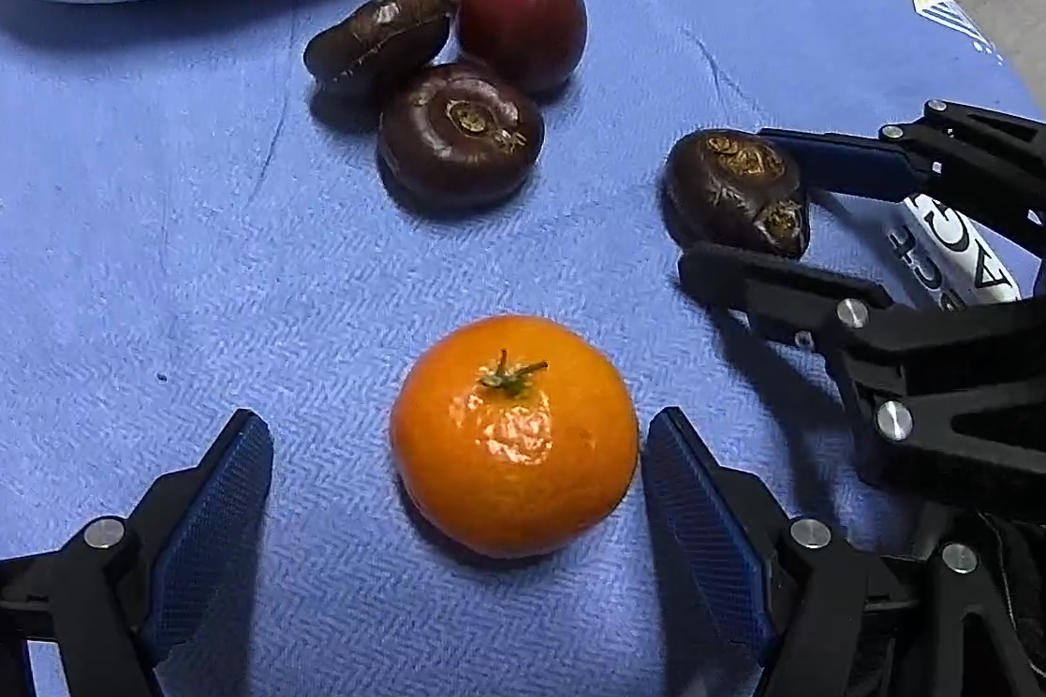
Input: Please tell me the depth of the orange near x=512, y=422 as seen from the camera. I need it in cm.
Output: 8.9 centimeters
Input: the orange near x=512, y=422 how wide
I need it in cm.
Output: 4.3 centimeters
